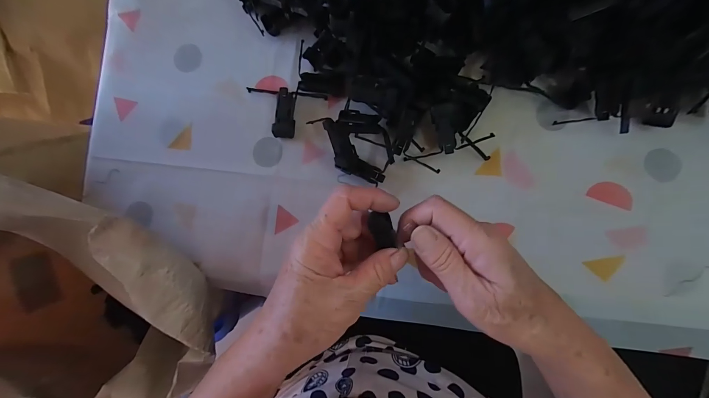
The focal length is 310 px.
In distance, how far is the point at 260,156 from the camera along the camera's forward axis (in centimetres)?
32.3

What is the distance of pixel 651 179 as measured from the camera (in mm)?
285

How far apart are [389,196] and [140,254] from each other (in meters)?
0.21

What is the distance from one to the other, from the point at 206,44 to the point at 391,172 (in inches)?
9.73

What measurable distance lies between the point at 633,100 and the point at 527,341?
24.4 centimetres

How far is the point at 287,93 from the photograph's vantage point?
313 mm

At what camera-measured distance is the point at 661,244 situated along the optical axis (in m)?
0.28

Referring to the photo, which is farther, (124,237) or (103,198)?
(103,198)

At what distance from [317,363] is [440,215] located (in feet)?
0.86

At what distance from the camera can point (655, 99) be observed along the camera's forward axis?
27.3 cm

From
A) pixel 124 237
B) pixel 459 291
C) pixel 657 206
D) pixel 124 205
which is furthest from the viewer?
pixel 124 205

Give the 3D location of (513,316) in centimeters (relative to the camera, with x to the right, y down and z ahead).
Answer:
(9.8, 7.3, 18.8)

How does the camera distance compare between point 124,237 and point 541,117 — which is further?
point 541,117

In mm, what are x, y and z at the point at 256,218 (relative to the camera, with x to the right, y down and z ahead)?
(-99, 20, 312)

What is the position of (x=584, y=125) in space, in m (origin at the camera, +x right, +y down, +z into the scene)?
(0.220, -0.071, 0.295)

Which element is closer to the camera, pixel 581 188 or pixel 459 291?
pixel 459 291

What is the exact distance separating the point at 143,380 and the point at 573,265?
0.45 meters

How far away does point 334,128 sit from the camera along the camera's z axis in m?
0.28

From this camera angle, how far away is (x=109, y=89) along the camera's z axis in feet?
1.09

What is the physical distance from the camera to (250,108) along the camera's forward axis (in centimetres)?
32.5

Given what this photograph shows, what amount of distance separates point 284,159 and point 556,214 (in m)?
0.28

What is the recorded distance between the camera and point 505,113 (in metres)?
0.30

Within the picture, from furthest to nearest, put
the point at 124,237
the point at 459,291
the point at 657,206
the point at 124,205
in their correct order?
the point at 124,205
the point at 657,206
the point at 124,237
the point at 459,291
